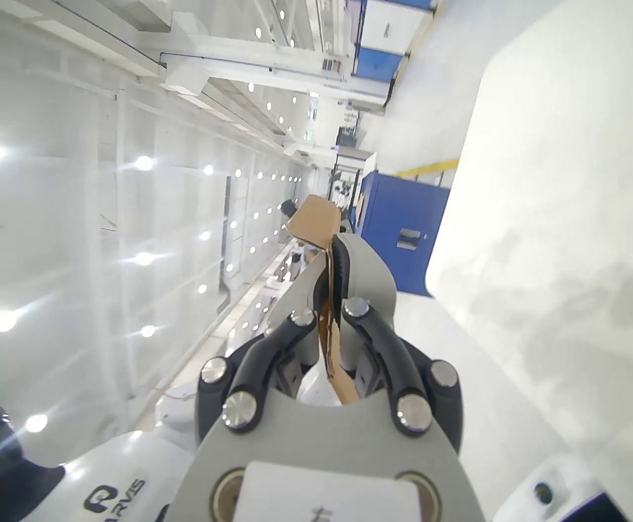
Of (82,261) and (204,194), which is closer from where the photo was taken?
(82,261)

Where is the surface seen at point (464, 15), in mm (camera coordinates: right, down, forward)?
(1514, -2580, 2421)

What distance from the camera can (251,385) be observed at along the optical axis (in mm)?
63

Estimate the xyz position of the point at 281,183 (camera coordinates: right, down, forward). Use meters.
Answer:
(-1.351, -2.078, 7.371)

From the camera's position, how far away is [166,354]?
3984 millimetres

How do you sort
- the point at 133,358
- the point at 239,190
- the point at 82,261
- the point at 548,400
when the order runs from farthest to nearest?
the point at 239,190 → the point at 133,358 → the point at 82,261 → the point at 548,400

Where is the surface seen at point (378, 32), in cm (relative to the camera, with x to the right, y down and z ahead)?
(87.4, -360.5, 376.6)

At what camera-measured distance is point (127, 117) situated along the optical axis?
305.8 centimetres

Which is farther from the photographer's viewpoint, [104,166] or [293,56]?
[293,56]

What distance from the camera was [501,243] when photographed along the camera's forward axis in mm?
416

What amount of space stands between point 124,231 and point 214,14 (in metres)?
3.828

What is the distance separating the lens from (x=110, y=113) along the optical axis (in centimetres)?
282.4

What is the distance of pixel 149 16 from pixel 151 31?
0.366m

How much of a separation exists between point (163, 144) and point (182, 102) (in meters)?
0.887

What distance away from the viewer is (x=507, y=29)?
5.356 feet

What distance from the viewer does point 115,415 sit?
10.083 feet

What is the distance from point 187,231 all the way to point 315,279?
4.944 metres

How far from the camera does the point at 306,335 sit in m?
0.081

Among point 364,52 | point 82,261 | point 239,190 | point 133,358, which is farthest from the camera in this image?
point 239,190

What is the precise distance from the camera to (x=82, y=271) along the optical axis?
8.767ft

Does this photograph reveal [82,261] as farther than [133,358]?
No

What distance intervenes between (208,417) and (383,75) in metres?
5.644

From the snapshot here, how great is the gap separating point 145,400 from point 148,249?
8.167ft
